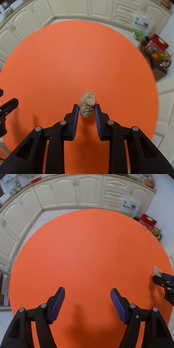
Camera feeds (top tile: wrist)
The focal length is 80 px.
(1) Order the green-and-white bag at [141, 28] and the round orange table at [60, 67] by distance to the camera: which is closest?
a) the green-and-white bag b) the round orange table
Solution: b) the round orange table
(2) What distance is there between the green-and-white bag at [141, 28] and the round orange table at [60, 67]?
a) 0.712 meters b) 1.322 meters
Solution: b) 1.322 meters
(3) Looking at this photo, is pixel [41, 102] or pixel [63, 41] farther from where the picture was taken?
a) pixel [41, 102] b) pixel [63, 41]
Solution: b) pixel [63, 41]
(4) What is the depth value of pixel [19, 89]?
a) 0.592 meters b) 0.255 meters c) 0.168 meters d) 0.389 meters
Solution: c) 0.168 meters
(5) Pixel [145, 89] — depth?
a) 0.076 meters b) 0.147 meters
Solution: b) 0.147 meters
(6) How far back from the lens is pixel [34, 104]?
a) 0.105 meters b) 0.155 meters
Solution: b) 0.155 meters
